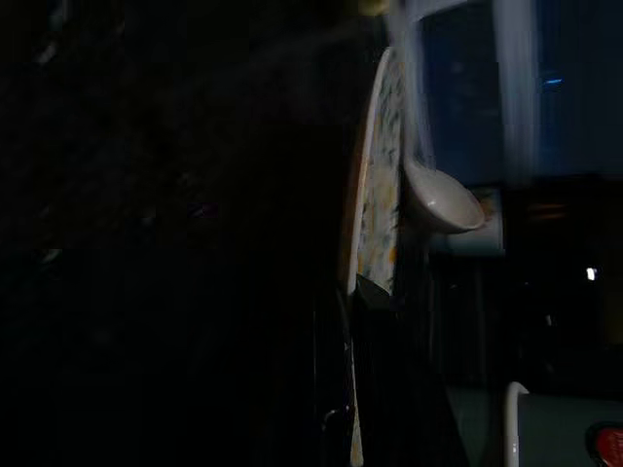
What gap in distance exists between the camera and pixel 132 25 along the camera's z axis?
3.77 inches

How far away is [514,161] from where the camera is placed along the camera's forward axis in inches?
15.84

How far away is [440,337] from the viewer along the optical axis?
0.506m

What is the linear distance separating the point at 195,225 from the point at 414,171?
299 millimetres

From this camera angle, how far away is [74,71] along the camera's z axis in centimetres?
8.2

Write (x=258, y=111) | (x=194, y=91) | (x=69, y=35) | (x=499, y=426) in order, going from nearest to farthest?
1. (x=69, y=35)
2. (x=194, y=91)
3. (x=258, y=111)
4. (x=499, y=426)

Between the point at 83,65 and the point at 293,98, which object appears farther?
the point at 293,98

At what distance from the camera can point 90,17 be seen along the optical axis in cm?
8.6

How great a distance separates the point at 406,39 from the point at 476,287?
32.3 cm

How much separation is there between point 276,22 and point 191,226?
0.104 meters

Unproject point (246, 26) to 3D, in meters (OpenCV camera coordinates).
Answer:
(-0.023, -0.072, 0.143)

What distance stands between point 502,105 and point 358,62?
7.97 inches

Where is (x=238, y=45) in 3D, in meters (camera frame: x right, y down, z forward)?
(-0.025, -0.062, 0.137)

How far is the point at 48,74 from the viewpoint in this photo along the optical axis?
0.078 m

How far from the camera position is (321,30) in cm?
20.8

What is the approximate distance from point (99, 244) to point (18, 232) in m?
0.016

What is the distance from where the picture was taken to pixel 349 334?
0.086 meters

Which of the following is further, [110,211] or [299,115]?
[299,115]

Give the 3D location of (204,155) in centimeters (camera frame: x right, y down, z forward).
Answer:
(-3.1, -2.0, 11.6)

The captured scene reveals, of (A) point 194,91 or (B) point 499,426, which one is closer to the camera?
(A) point 194,91

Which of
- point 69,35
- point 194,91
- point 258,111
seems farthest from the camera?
point 258,111

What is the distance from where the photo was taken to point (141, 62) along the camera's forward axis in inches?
3.84

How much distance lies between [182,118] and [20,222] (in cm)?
5.1
